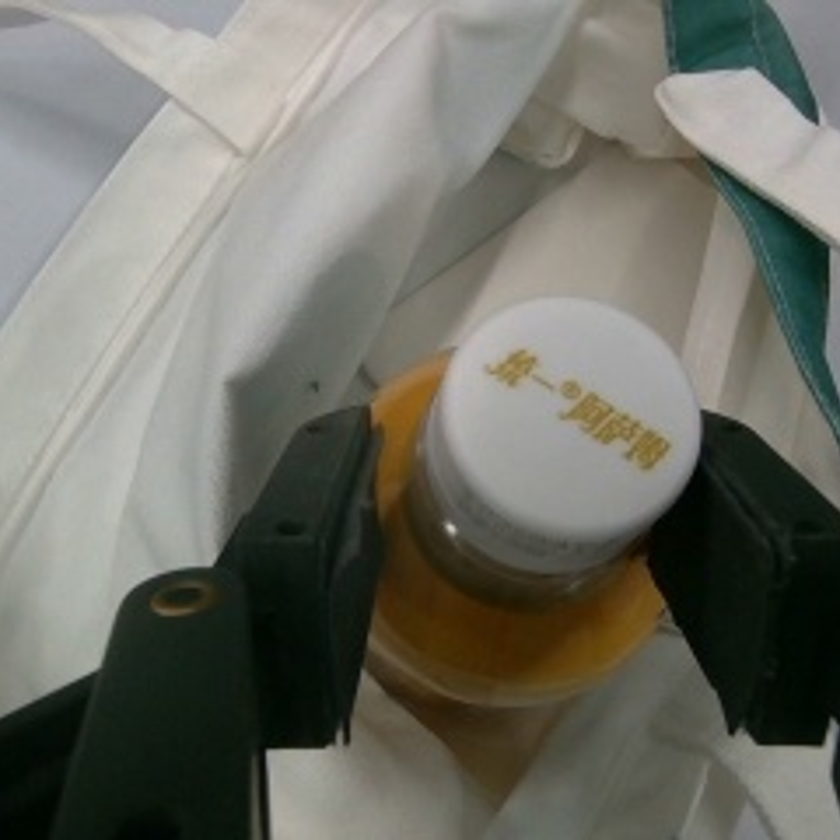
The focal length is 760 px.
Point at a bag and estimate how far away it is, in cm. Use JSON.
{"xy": [411, 162], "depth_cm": 18.9}
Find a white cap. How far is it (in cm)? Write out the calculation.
Pixel: (565, 418)
Endpoints: (458, 531), (654, 336)
Span in pixels = sqrt((654 - 458)^2 + (531 - 336)^2) = 276 px
True span: about 2.6 cm
Depth = focal length * true span / span in pixels = 760 * 2.6 / 276 = 7.2 cm
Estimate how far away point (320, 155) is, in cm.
18.5
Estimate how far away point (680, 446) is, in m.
0.068
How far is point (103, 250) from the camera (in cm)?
22.7
